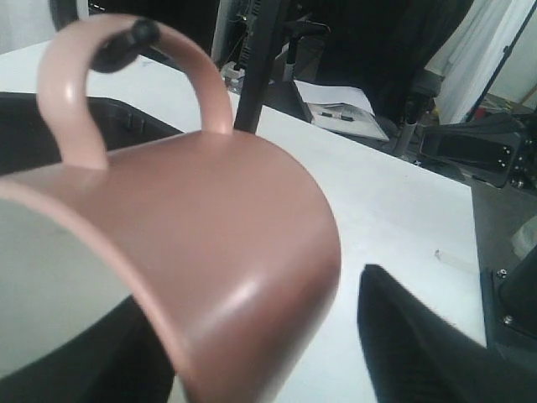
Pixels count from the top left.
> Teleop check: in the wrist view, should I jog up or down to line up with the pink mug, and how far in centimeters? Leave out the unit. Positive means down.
-3.4
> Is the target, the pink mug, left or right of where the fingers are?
left
